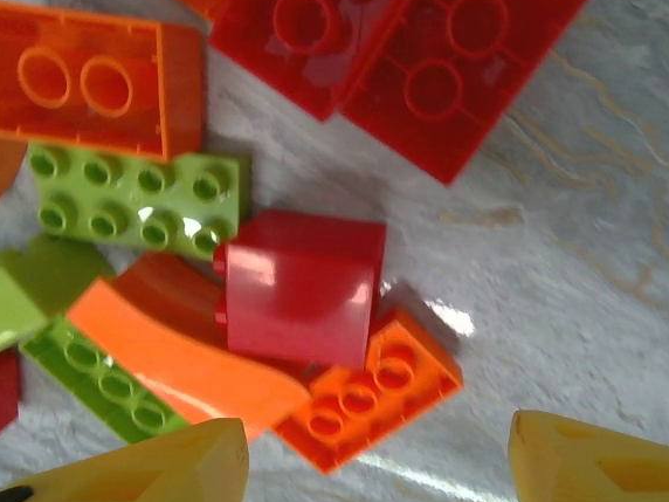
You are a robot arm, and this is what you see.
the red block at pixel 302,274 real width (mm) ... 39
depth to the red block at pixel 302,274 (mm) ... 113
true distance the long green brick at pixel 181,207 to the red block at pixel 302,274 (mm) ... 46
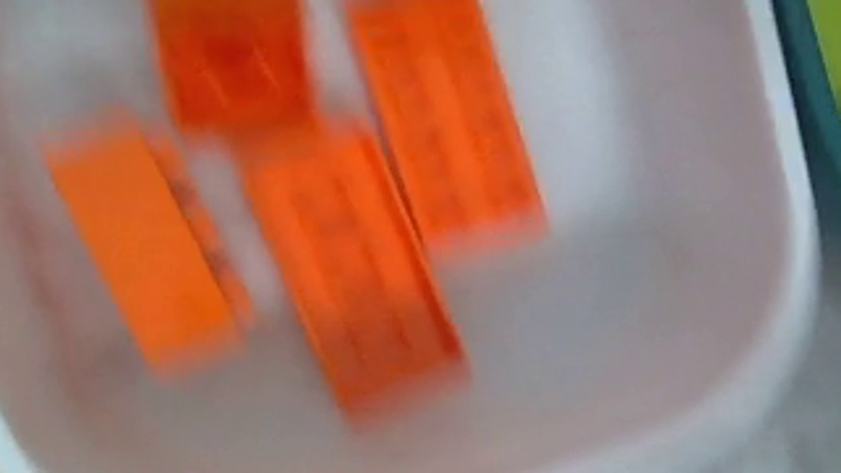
the orange brick at pixel 343,244 real width (mm) ... 31
depth to the orange brick at pixel 343,244 (mm) ... 235
